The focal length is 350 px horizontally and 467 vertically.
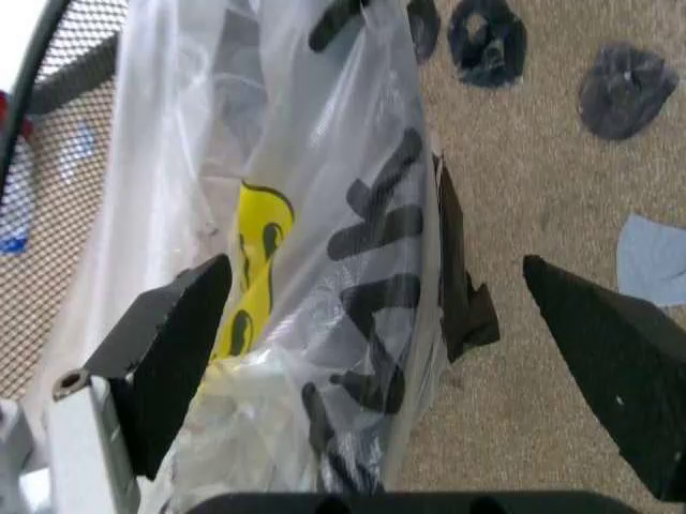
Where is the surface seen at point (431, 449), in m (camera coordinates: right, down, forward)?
(0.085, 0.131, 0.320)

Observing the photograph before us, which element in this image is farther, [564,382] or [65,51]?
[65,51]

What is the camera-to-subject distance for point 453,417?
1.036ft

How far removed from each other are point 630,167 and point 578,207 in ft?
0.14

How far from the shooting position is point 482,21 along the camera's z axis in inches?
13.42

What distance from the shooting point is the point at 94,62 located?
58.2 cm

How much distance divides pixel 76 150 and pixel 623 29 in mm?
794

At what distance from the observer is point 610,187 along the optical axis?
11.18 inches

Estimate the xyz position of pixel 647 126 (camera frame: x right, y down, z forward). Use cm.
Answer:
(24.9, -8.0, 27.6)

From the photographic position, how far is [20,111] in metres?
0.67

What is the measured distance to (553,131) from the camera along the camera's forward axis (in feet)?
1.01

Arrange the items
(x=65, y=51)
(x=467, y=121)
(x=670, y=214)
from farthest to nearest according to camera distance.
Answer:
1. (x=65, y=51)
2. (x=467, y=121)
3. (x=670, y=214)

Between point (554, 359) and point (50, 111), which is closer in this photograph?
point (554, 359)

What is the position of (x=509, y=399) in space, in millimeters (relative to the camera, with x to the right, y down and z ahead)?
(147, 91, 298)

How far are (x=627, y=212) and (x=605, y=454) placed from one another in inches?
5.70

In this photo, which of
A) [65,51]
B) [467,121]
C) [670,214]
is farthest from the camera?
[65,51]

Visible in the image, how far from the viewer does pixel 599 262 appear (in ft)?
0.93

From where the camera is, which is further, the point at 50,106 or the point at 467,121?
the point at 50,106

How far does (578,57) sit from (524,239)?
12.8 centimetres

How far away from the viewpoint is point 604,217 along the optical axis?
284 mm

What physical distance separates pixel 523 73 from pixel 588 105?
0.06 meters

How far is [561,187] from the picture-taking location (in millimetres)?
300

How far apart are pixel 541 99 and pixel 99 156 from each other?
67.0cm
